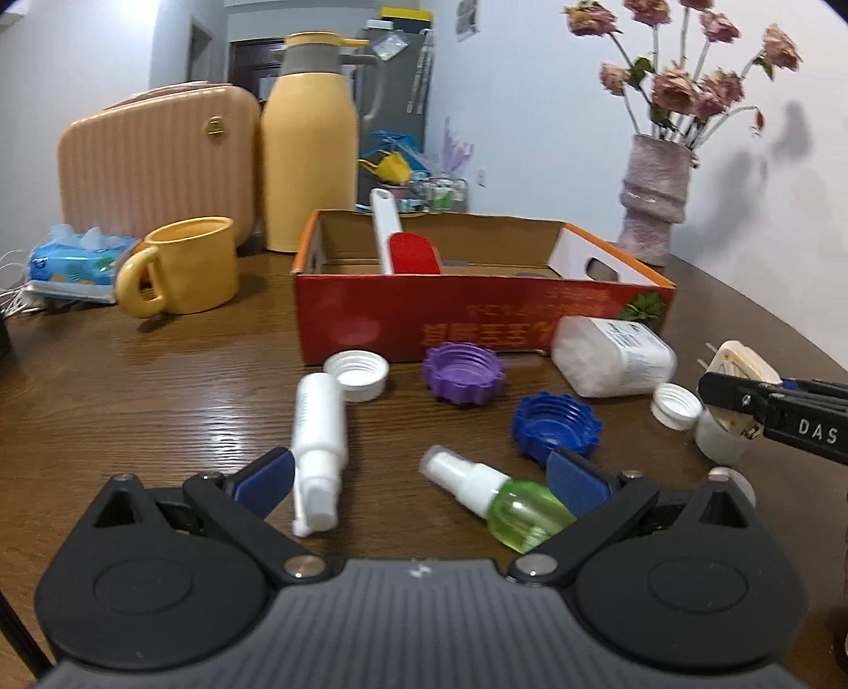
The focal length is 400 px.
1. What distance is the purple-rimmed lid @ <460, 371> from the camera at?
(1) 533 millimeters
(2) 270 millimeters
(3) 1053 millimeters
2
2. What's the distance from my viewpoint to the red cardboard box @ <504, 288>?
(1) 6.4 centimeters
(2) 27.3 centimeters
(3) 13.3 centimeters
2
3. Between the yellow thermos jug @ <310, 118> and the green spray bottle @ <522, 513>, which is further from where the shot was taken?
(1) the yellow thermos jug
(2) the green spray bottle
1
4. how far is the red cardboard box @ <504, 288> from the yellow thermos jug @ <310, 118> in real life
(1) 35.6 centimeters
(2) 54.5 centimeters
1
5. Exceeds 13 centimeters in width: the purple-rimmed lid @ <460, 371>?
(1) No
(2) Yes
1
